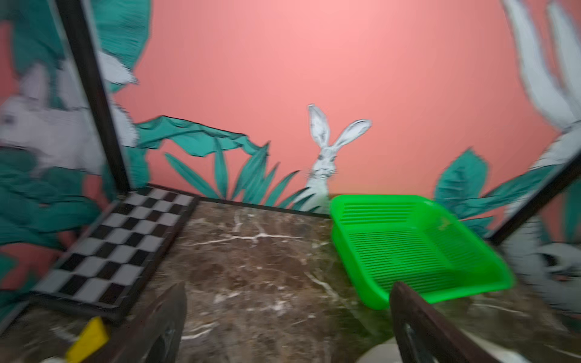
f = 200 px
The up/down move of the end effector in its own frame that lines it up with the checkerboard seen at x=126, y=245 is 20.4 cm down.
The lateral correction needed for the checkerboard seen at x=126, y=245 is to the left.
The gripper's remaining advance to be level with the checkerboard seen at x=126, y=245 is 23.3 cm.
